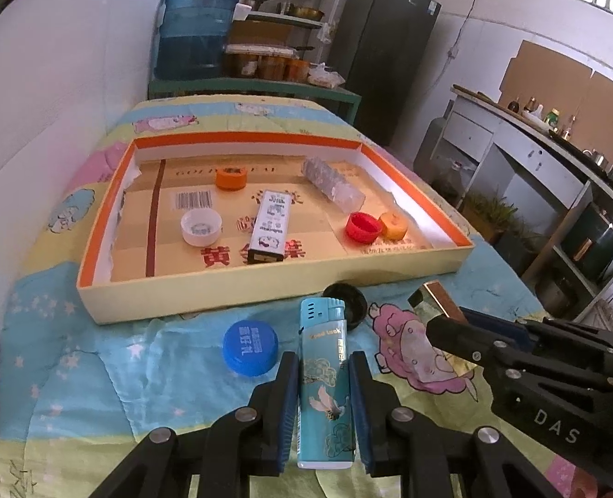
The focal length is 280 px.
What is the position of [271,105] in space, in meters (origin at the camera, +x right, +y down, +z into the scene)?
(-0.085, -0.342, 0.610)

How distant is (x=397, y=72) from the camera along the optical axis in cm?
183.3

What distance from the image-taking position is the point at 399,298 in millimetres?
199

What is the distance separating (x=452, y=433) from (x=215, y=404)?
0.107 meters

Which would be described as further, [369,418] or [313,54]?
[313,54]

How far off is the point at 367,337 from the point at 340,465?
9.1cm

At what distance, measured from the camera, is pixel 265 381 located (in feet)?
0.438

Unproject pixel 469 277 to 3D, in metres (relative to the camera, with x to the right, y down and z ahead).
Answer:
(0.160, 0.024, 0.246)

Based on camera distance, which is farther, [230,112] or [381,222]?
[230,112]

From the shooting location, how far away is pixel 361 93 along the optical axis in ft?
6.242

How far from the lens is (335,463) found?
0.081m

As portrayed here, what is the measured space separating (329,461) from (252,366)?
0.204 ft

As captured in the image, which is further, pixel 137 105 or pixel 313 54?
pixel 313 54

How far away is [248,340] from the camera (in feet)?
0.449

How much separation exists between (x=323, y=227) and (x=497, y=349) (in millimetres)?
171

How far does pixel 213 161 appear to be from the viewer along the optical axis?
0.303 meters

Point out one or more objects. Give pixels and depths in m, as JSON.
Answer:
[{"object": "shallow orange-rimmed cardboard tray", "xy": [278, 283], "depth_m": 0.162}, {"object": "teal printed plastic lighter", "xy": [326, 380], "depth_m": 0.106}]

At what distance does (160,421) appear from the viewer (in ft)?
0.338
